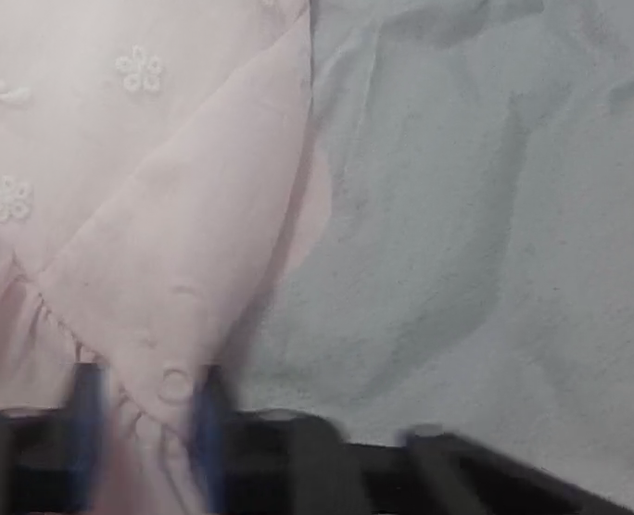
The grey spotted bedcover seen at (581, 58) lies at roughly 7.9 inches from the camera.
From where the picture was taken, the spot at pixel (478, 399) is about 6.3 inches away.
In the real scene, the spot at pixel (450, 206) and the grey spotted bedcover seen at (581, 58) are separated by 2.7 inches, point to point.
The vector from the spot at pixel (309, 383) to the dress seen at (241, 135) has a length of 2.5 inches.
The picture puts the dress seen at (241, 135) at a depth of 6.8 inches.
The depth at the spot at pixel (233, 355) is 6.7 inches.
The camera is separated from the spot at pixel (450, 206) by 7.2 inches.
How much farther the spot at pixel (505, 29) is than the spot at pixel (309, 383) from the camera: 1.7 inches.
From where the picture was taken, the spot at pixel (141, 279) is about 5.7 inches away.
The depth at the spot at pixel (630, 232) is 6.9 inches.
